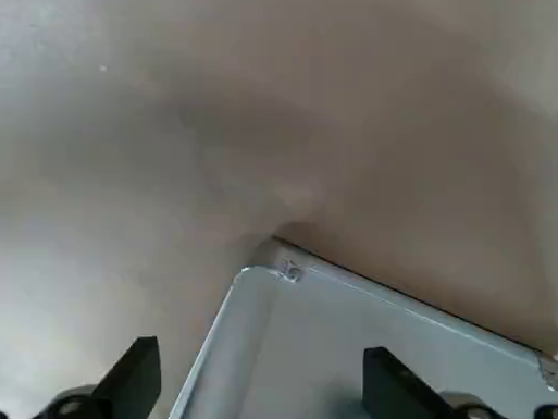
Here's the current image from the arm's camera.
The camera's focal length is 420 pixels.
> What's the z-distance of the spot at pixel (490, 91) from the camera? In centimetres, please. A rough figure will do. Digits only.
13
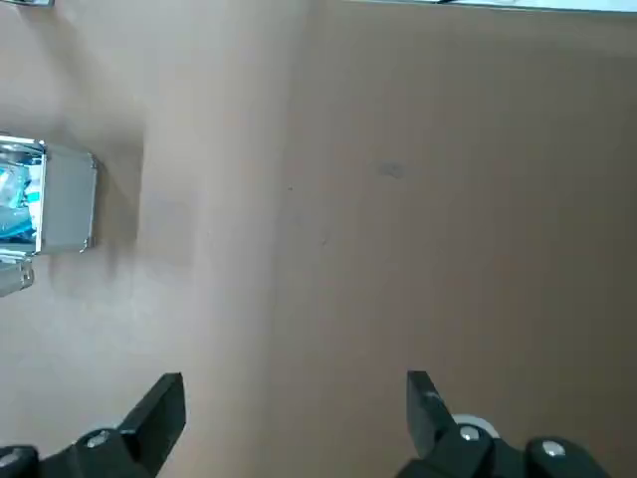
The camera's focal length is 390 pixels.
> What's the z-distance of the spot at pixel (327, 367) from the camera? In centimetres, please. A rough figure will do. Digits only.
63
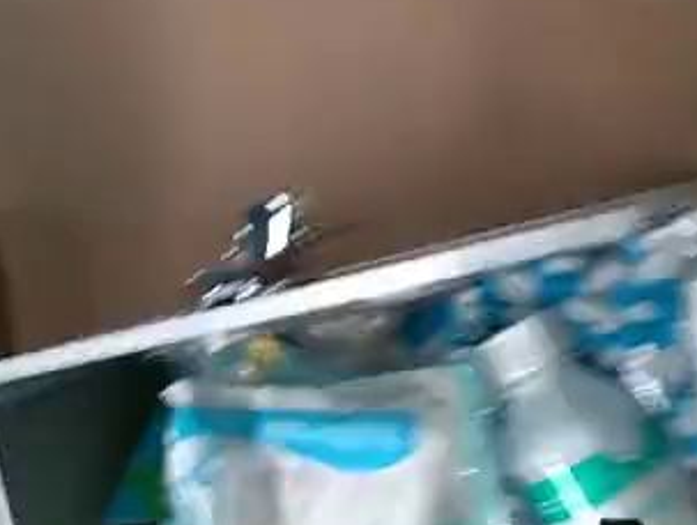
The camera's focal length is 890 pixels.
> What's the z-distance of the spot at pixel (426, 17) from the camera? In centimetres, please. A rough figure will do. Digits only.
32
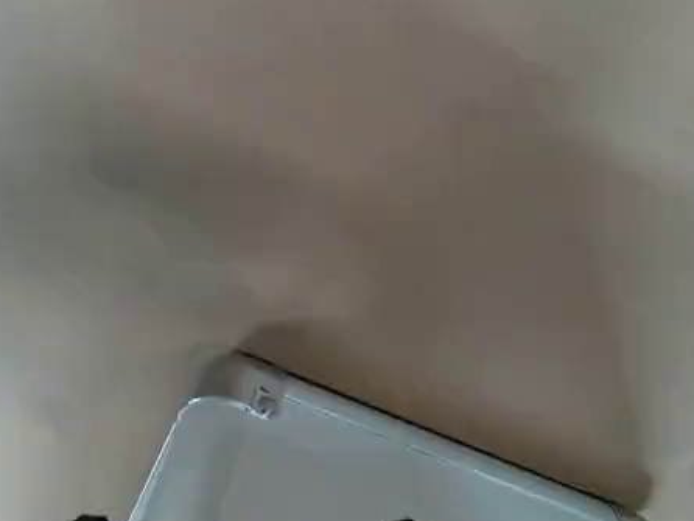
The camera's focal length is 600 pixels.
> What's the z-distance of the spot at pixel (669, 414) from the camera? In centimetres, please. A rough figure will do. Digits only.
18
